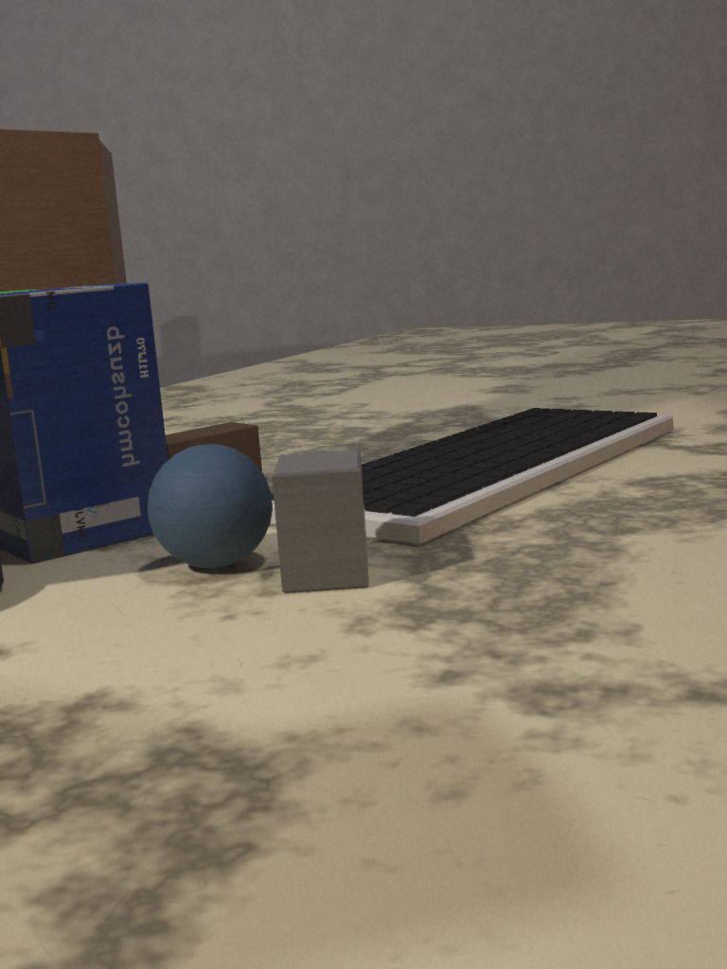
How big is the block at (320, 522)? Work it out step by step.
True size ~ 7.2 cm
Edge pixels: (315, 452), (325, 590)
Size in the image = sqrt((325 - 315)**2 + (590 - 452)**2) = 138 px
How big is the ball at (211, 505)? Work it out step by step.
True size ~ 6.5 cm
Edge pixels: (154, 534), (265, 478)
Size in the image = sqrt((265 - 154)**2 + (534 - 478)**2) = 124 px
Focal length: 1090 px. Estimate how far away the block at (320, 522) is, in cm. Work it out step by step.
Depth = focal length * true size / size in the image = 1090 * 7.2 / 138 = 56.9 cm
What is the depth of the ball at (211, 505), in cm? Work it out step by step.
Depth = focal length * true size / size in the image = 1090 * 6.5 / 124 = 57.1 cm
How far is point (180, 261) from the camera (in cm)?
399.9
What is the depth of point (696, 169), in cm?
421.2
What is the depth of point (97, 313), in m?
0.63
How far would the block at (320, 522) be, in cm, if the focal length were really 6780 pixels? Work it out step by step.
Depth = focal length * true size / size in the image = 6780 * 7.2 / 138 = 353.7 cm
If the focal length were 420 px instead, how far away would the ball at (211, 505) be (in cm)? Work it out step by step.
Depth = focal length * true size / size in the image = 420 * 6.5 / 124 = 22.0 cm
